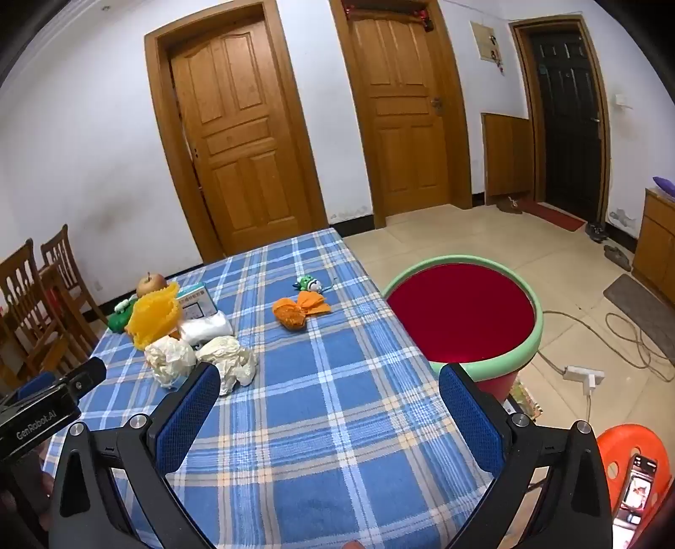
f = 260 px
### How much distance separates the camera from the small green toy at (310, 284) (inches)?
The small green toy at (310, 284) sits about 14.1 in away.

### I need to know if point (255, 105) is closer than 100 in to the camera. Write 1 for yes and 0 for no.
1

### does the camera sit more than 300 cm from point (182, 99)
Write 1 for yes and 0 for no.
0

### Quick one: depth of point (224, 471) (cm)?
Looks like 16.3 cm.

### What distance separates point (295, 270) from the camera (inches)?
Point (295, 270) sits about 17.0 in away.

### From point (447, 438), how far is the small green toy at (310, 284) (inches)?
Best guess: 10.2 in.

